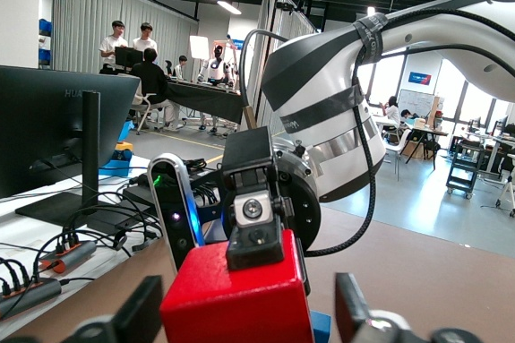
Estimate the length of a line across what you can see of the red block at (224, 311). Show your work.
Real size ≈ 6.2 cm
Edge pixels: (164, 324), (305, 296)
Size in the image = sqrt((305 - 164)^2 + (324 - 296)^2) = 144 px
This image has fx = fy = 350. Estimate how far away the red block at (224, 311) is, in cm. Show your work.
Depth = focal length * real size / size in the image = 350 * 6.2 / 144 = 15.1 cm
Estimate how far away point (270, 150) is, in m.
0.25
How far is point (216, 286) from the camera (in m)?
0.16
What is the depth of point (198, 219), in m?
0.31
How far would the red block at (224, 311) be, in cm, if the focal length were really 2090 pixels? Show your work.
Depth = focal length * real size / size in the image = 2090 * 6.2 / 144 = 90.0 cm
